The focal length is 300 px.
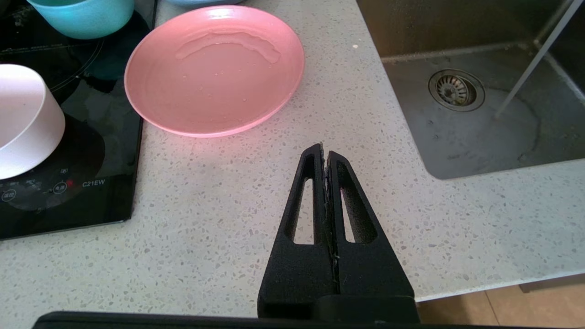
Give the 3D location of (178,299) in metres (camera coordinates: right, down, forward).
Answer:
(-0.096, 0.110, 0.246)

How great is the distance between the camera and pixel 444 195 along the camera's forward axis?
0.928 ft

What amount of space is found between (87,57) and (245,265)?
1.161 ft

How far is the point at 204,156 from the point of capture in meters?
0.31

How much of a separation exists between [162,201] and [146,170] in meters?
0.04

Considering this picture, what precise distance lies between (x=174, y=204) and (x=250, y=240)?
3.28 inches

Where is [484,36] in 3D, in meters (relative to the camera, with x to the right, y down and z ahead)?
(0.445, -0.309, 0.682)

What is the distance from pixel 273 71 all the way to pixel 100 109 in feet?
0.69

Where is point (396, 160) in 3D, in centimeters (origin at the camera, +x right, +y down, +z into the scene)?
(10.4, -0.9, 29.8)

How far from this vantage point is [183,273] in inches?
10.09

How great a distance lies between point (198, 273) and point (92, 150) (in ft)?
0.60

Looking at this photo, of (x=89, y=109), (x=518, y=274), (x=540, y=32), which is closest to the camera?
(x=518, y=274)

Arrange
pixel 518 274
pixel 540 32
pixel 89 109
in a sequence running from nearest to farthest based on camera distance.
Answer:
pixel 518 274
pixel 89 109
pixel 540 32

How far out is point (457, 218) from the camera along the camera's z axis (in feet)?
0.89

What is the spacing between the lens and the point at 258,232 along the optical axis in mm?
271

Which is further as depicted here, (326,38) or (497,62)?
(497,62)

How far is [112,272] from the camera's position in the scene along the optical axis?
258 millimetres

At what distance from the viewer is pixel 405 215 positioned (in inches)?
10.80

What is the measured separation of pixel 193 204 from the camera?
285mm

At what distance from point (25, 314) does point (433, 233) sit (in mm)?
355

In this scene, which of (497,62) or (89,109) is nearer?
(89,109)

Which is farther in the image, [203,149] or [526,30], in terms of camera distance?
[526,30]

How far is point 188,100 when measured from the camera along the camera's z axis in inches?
13.40
